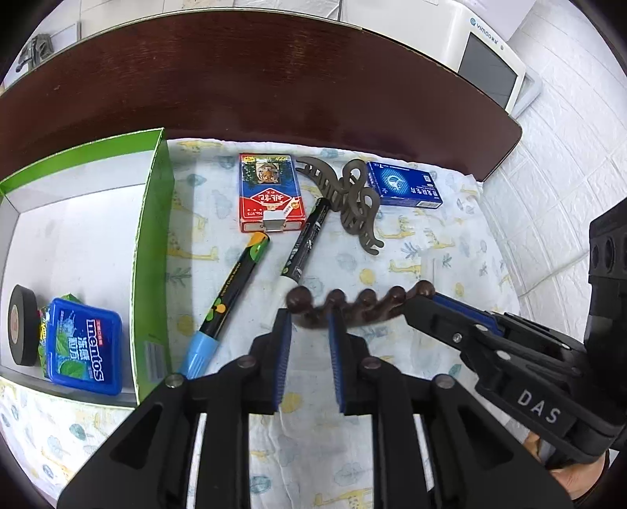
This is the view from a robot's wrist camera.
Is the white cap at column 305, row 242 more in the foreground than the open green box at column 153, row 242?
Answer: No
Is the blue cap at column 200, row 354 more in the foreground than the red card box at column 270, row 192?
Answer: Yes
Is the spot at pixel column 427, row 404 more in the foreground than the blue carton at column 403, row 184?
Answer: Yes
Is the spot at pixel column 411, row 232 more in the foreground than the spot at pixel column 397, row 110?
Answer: No
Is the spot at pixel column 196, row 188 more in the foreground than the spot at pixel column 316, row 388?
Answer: No
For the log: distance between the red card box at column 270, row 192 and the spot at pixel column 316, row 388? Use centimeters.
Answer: 17.1 centimeters
